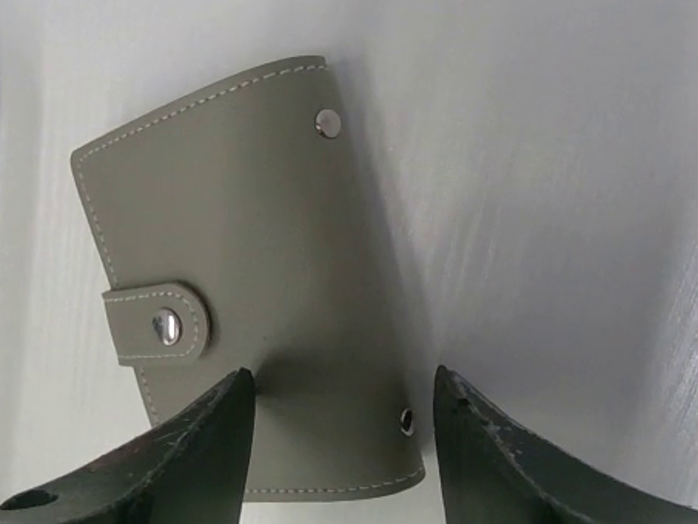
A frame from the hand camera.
For this photo, is the spot at pixel column 70, row 382 or the spot at pixel column 621, row 403 closer to the camera? the spot at pixel column 621, row 403
Is the gap between the camera and the spot at pixel column 100, row 487 smaller than 100 millimetres? Reply YES or NO. YES
i need the depth for the spot at pixel column 637, row 136
Give it in mm. 123 millimetres
Where along the depth axis is the spot at pixel column 262, row 214, counting from the camera (mm)? 143 millimetres
The spot at pixel column 301, row 309 is how far from the camera (mm)? 143 millimetres
Give me the depth of the spot at pixel column 637, row 333. Give it in mm. 128 millimetres
